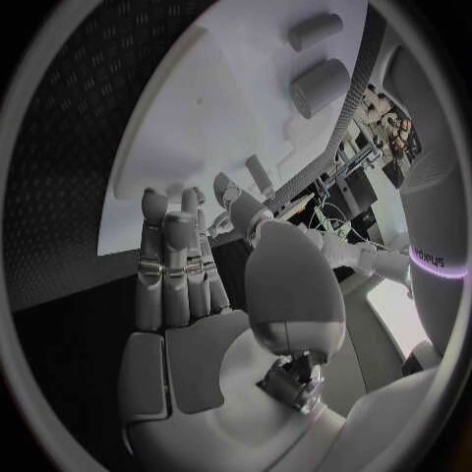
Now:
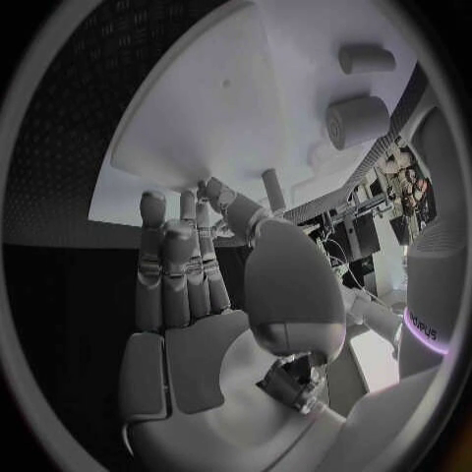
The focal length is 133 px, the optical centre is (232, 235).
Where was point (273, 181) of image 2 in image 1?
[257, 165]
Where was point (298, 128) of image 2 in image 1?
[268, 112]
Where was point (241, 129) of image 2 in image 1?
[219, 131]
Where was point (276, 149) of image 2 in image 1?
[253, 137]
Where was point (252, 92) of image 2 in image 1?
[221, 100]
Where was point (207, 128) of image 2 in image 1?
[192, 140]
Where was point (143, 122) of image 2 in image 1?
[139, 152]
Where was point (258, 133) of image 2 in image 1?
[234, 129]
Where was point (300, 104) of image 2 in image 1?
[264, 93]
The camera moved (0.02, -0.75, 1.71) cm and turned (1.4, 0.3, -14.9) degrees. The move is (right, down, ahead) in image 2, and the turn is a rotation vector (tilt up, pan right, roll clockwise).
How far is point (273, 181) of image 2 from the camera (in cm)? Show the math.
Match in image 1: (257, 165)
Lens distortion: too large to triangulate
Depth ≈ 13.4 cm
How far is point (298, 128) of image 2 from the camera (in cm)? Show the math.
Match in image 1: (268, 112)
Lens distortion: too large to triangulate
Depth ≈ 10.0 cm
